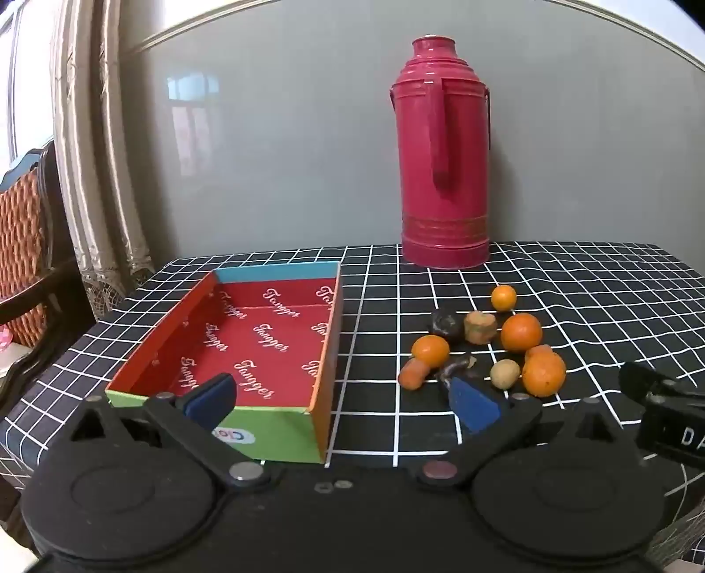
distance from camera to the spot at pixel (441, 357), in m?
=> approximately 0.268 m
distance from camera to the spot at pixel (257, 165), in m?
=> approximately 0.580 m
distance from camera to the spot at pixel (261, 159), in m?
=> approximately 0.574 m
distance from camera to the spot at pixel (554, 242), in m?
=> approximately 0.543 m
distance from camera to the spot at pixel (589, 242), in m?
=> approximately 0.534 m
